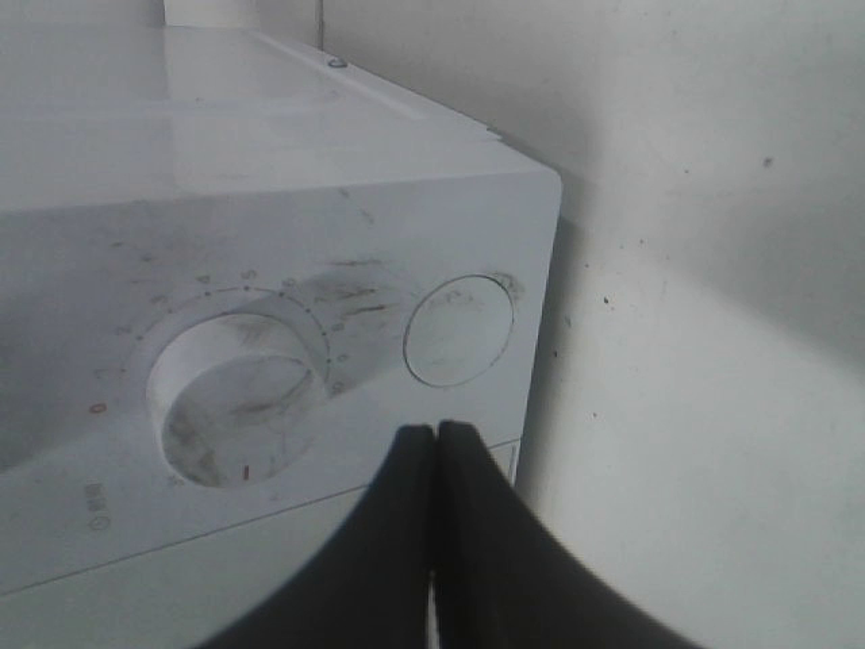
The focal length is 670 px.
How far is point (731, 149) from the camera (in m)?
0.158
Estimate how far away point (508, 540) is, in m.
0.080
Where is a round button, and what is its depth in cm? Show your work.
Location: (460, 331)
Edges: (414, 376), (505, 285)
Span in pixels = √((505 − 414)² + (376 − 285)²) = 129 px
Actual span ≈ 3.6 cm
Depth = focal length × actual span ÷ span in pixels = 670 × 3.6 ÷ 129 = 18.7 cm
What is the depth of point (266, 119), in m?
0.201
